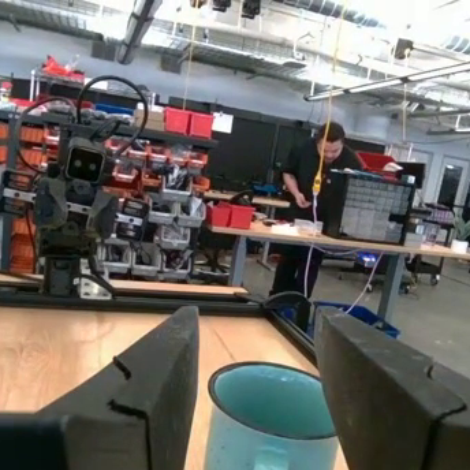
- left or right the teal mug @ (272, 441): right
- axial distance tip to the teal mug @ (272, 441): 0.132m
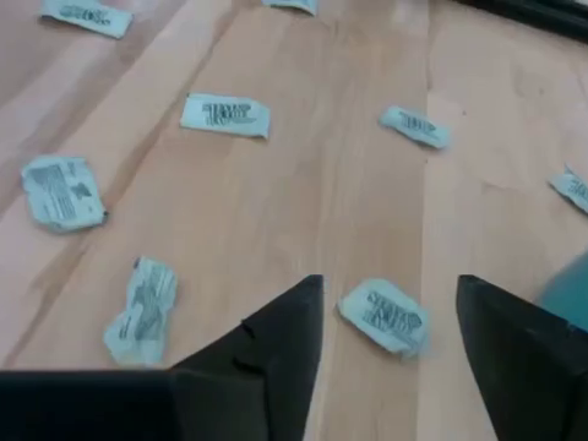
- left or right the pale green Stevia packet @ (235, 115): left
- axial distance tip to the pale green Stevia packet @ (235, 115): 0.202m
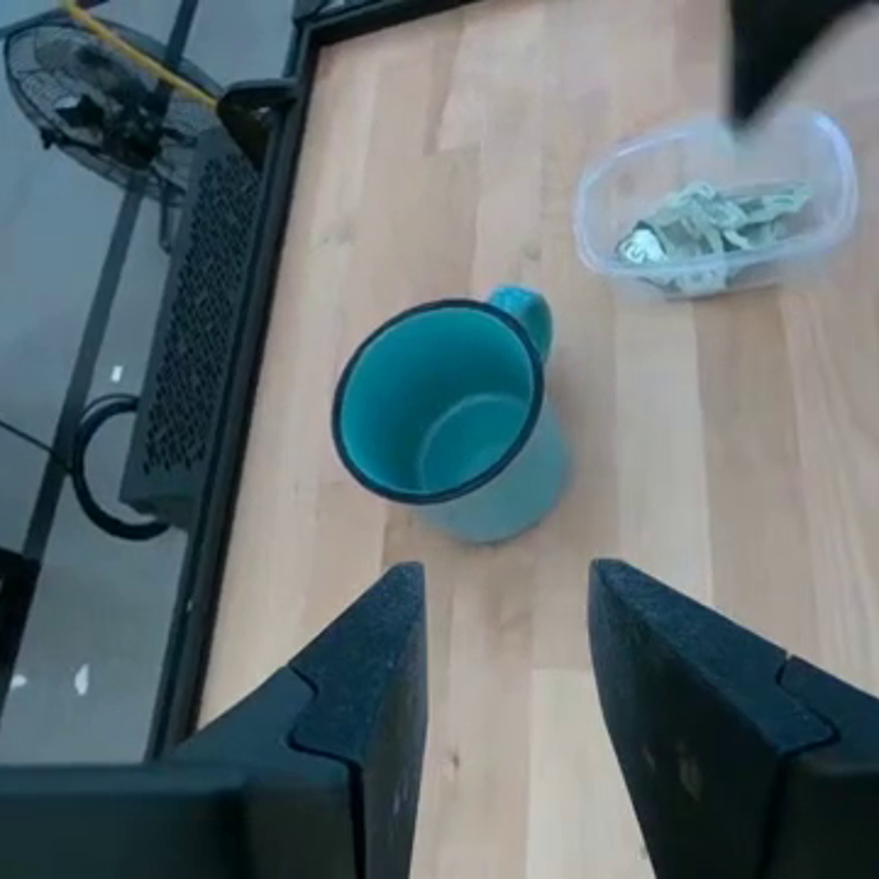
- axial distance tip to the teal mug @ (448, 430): 0.359m
